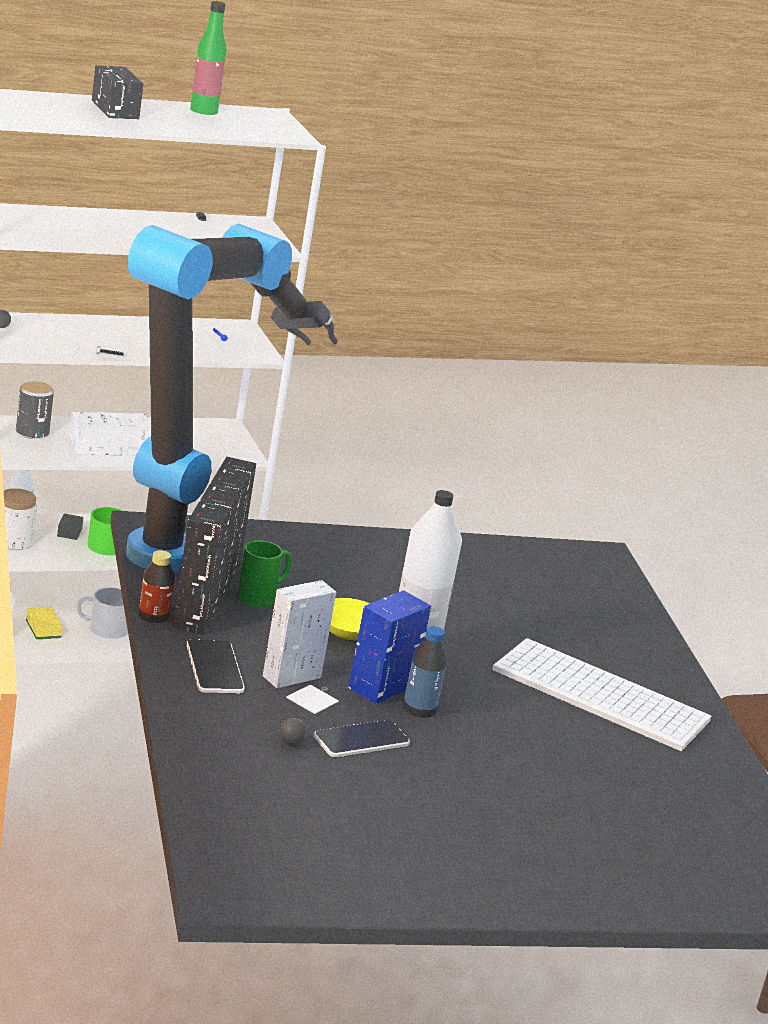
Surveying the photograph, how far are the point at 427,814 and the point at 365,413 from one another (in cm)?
326.4

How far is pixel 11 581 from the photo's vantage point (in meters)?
5.03

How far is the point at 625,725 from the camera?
348.0cm

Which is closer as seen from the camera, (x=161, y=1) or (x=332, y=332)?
(x=332, y=332)

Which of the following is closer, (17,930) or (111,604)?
(17,930)

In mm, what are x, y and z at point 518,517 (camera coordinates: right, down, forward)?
(378, 15, 5841)

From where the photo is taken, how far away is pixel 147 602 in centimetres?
351.9

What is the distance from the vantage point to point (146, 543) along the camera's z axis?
3.71m

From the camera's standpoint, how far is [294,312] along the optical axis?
3881mm

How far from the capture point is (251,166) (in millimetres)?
6304

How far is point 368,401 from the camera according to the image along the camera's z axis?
6.41m

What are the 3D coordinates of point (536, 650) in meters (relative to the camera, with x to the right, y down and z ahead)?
(0.267, 0.242, 3.637)

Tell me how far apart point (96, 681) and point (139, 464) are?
115.9cm

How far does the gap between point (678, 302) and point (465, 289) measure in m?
0.79

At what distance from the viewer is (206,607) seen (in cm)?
350.0

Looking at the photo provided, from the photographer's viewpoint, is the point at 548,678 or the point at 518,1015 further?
the point at 518,1015

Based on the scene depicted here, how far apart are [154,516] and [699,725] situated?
1.02 metres
